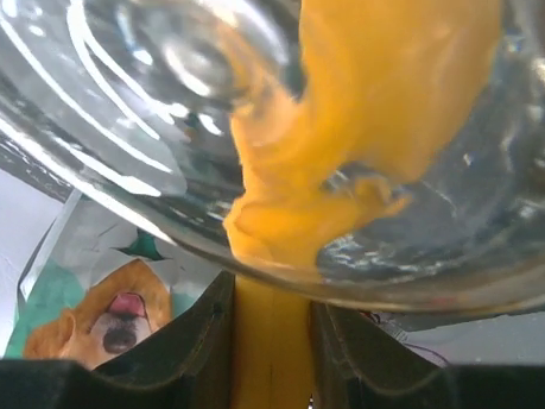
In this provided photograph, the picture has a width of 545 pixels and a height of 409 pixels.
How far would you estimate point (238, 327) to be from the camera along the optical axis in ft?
0.385

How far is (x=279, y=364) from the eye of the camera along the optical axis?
111 millimetres

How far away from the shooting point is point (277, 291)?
11.9cm

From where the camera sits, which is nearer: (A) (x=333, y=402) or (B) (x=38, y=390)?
(B) (x=38, y=390)

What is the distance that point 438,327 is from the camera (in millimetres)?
599

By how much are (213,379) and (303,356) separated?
0.036 metres

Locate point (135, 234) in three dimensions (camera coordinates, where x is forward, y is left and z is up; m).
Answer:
(0.390, 0.114, -0.026)

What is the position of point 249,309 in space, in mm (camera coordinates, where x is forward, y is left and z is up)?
(118, 6, -27)

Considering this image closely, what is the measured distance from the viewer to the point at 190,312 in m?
0.107

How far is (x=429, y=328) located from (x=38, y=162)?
0.618m

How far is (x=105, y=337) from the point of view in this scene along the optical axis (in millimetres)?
338

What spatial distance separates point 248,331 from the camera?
0.379 ft

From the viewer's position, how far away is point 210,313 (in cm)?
10.5

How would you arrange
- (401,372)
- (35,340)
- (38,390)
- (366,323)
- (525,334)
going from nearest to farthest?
(38,390), (401,372), (366,323), (35,340), (525,334)

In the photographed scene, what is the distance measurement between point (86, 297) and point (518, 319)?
43.6cm

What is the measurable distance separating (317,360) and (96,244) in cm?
31.1

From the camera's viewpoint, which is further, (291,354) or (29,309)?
(29,309)

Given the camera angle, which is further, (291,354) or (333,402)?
(291,354)

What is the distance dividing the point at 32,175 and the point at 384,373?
814 millimetres

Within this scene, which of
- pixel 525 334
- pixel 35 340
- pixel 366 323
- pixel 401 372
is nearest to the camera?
pixel 401 372

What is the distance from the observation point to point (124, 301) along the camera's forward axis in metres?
0.354

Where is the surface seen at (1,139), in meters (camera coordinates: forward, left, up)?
(0.694, 0.401, 0.096)

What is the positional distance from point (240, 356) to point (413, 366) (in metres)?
0.051
